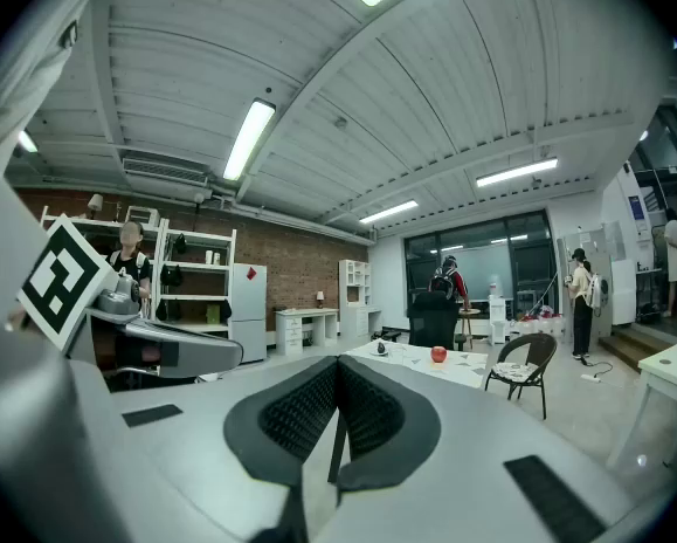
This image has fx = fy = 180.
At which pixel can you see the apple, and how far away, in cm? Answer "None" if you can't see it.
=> 440,355, 74 centimeters
